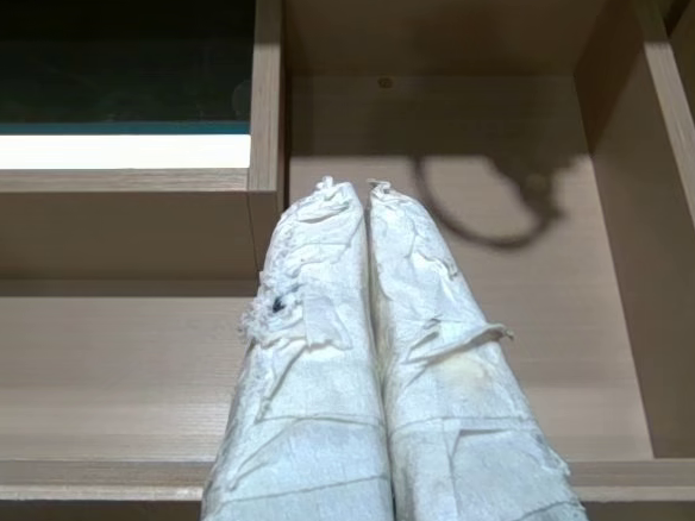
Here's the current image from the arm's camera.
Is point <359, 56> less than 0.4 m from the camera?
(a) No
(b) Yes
a
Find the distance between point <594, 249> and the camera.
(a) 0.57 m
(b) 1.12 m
a
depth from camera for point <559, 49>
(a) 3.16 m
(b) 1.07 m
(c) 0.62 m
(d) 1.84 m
c
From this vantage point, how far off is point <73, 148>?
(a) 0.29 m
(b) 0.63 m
b
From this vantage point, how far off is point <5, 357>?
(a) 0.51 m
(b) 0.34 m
a
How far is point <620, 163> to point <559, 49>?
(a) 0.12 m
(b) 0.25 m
a
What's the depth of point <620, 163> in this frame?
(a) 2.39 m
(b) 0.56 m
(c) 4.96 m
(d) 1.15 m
b
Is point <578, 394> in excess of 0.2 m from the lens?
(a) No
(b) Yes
b
